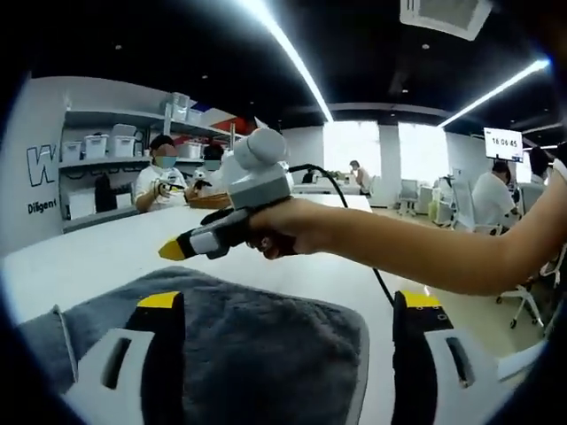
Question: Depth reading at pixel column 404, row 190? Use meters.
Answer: About 4.4 m

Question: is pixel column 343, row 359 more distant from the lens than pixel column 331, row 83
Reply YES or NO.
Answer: NO

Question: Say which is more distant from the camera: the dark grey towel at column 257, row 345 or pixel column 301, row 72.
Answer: Pixel column 301, row 72

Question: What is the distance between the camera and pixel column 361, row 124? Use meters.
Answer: About 4.9 m

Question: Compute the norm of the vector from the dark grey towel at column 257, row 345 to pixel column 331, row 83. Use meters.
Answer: About 4.4 m

